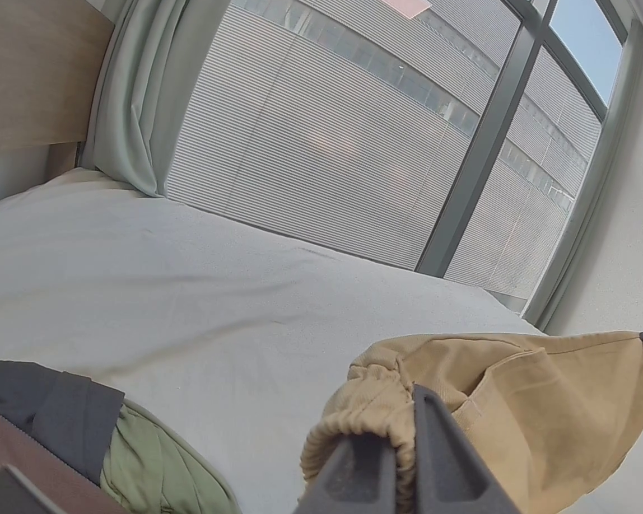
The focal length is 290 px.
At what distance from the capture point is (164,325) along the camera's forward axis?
422mm

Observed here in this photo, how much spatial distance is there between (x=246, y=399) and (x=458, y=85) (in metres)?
1.528

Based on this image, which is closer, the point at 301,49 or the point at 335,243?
the point at 301,49

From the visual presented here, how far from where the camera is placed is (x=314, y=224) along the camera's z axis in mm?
1278

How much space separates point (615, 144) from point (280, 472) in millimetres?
2495

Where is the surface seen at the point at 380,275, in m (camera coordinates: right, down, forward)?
(0.224, 0.072, 1.116)

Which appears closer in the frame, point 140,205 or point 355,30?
point 140,205

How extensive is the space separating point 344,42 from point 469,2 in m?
0.751

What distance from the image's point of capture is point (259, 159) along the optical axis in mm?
1118

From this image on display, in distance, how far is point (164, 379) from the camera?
1.099 ft

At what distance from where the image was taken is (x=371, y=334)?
0.630 meters

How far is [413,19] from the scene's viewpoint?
3.332 feet

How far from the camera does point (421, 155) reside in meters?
1.288

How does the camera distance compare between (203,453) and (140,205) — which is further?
(140,205)

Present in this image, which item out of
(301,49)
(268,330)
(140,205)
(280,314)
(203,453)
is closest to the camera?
(203,453)

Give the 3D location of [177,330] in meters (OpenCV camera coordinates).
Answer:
(-0.218, 0.108, 0.425)

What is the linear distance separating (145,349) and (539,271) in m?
2.166

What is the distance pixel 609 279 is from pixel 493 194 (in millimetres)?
1073

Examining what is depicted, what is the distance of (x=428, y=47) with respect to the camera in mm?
1081

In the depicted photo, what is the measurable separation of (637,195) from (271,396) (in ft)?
7.667

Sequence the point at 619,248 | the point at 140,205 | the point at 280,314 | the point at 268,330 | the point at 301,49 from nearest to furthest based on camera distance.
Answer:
the point at 268,330
the point at 280,314
the point at 140,205
the point at 301,49
the point at 619,248

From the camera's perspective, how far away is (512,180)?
134.8 cm

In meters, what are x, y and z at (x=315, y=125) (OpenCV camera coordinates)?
(-0.043, -0.529, 1.120)
